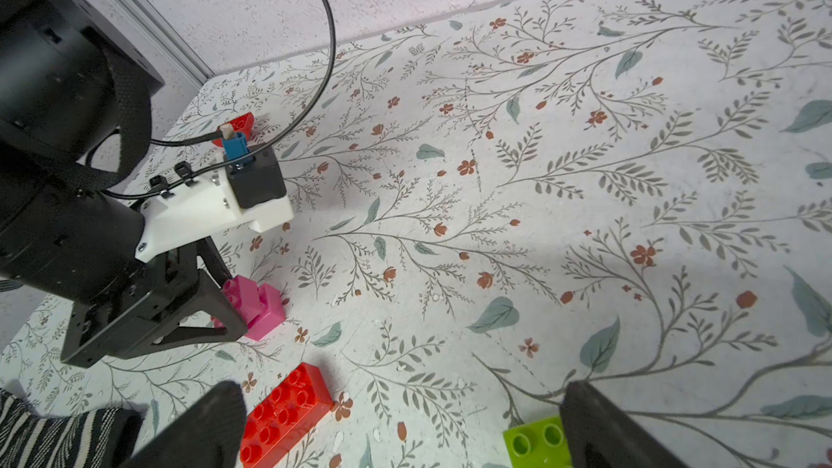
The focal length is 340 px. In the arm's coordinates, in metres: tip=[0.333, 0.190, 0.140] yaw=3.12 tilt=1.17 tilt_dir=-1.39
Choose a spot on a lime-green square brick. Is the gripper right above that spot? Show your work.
Lime-green square brick: at (535, 441)
Going straight down, the gripper lands at: (501, 446)
Error right in the picture ≈ 0.021 m
Error up in the picture ≈ 0.000 m
Picture right, in the arm's axes = (cos(yaw), sin(yaw)) = (cos(3.12), sin(3.12)) = (-1.000, 0.022)
Picture up, in the arm's axes = (-sin(yaw), cos(yaw)) = (-0.022, -1.000)
Move = error right * picture right + error up * picture up = 0.021 * (-1.000, 0.022) + 0.000 * (-0.022, -1.000) = (-0.021, 0.000) m
Target = tip + move = (0.333, 0.190) + (-0.021, 0.000) = (0.312, 0.190) m
Distance to move = sqrt((-0.021)^2 + 0.000^2) = 0.021 m
Lined up (within 0.02 m)? 0.021 >= 0.02, so no
